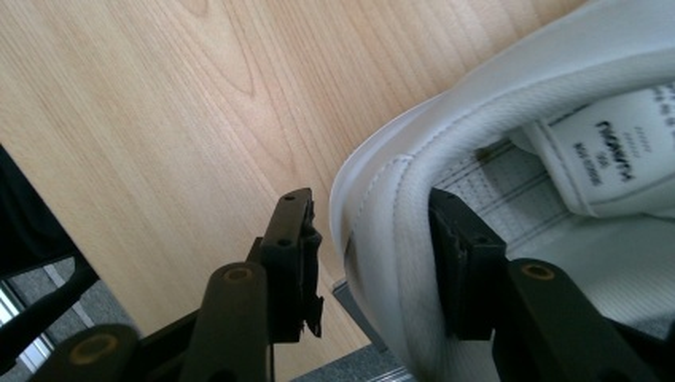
Seen from the camera, the padded heel collar at [382, 209] lies at a depth of 84 millimeters.
Taking depth into account, the surface at [472, 110] and the surface at [327, 101] are 81 millimeters apart.
The distance from the padded heel collar at [382, 209] to the surface at [132, 190] is 142 millimeters.
Measured from the camera, the closer of the surface at [66, 77] and the surface at [472, 110] is the surface at [472, 110].
The surface at [535, 250] lies at roughly 141 millimeters from the camera.
